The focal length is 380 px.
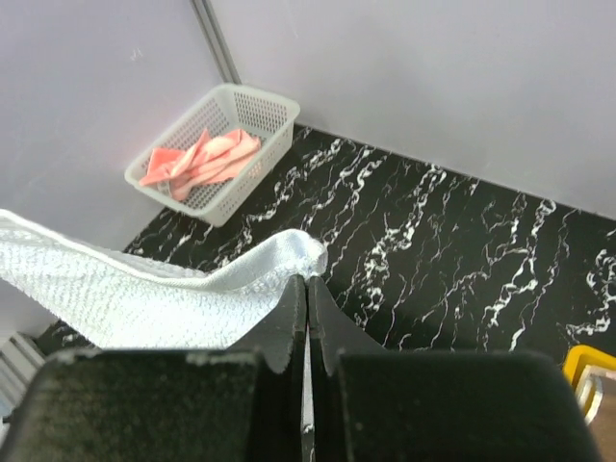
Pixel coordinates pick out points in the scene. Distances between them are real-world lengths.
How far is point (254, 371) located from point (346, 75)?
30.69 inches

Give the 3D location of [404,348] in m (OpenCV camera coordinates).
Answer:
(0.147, 0.181, 0.597)

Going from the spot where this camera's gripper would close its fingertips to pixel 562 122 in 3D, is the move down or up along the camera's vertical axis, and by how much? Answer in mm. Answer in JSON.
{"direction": "up", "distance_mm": 192}

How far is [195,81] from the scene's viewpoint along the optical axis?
2.853 ft

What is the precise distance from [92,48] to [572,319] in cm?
92.4

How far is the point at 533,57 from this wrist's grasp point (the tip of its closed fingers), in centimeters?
55.9

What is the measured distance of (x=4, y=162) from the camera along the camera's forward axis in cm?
62.6

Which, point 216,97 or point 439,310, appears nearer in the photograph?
point 439,310

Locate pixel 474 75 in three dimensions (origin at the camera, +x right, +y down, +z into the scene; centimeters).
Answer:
(25.9, -25.4, 59.4)

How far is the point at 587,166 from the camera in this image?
0.606 m

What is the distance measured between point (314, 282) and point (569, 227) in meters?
0.693

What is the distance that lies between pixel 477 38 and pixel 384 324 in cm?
46.0

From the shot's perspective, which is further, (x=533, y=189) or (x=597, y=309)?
(x=533, y=189)

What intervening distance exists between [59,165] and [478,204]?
797mm

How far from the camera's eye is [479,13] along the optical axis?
0.520 metres

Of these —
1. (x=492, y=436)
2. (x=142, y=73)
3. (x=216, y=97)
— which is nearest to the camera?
(x=492, y=436)

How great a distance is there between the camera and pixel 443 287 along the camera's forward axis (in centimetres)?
64.2

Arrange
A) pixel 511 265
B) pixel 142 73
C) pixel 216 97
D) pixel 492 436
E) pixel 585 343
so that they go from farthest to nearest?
pixel 216 97 → pixel 142 73 → pixel 511 265 → pixel 585 343 → pixel 492 436

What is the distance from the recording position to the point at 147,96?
78.9 centimetres

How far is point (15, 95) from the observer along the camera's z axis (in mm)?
605

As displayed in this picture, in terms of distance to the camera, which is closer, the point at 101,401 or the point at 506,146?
the point at 101,401

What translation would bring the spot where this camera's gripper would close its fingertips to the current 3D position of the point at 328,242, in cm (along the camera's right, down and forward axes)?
(3.5, -0.6, 58.7)

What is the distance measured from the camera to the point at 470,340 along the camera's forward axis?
586mm

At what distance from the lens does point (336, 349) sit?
78mm

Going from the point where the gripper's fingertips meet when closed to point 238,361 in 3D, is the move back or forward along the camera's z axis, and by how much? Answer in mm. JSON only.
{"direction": "back", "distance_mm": 115}

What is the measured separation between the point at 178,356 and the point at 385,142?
0.843 m

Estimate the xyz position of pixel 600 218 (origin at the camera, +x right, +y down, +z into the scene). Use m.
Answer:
(0.508, -0.028, 0.656)
